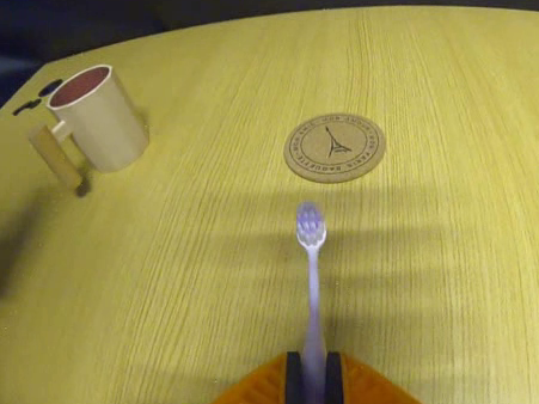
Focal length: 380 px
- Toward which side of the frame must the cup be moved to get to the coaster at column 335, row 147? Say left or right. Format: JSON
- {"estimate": "right"}
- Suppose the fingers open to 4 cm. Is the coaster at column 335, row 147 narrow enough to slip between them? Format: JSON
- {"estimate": false}
